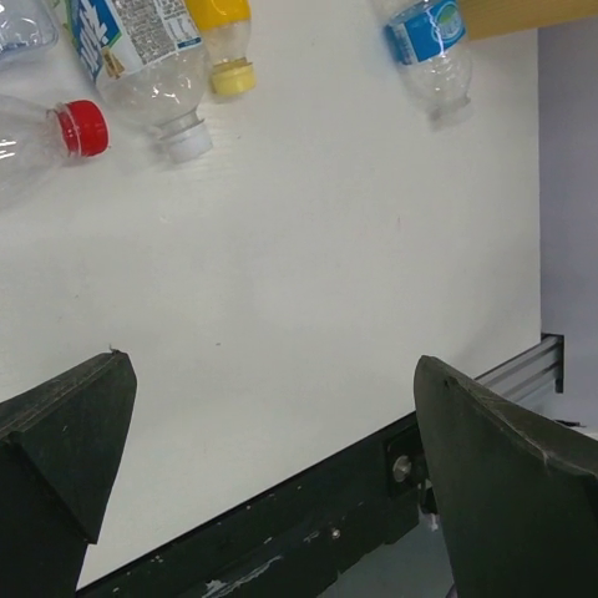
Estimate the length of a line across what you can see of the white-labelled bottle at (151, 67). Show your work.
Physical span ≈ 7.0 cm
Endpoints: (100, 91), (204, 44)
Span in pixels = √((204 - 100)² + (91 - 44)²) = 114 px
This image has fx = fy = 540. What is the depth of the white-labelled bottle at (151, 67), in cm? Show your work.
Depth = focal length × physical span / span in pixels = 540 × 7.0 / 114 = 33.2 cm
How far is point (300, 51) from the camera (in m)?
0.456
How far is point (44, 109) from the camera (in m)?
0.304
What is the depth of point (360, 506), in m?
0.565
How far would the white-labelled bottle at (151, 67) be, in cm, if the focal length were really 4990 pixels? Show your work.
Depth = focal length × physical span / span in pixels = 4990 × 7.0 / 114 = 306.4 cm
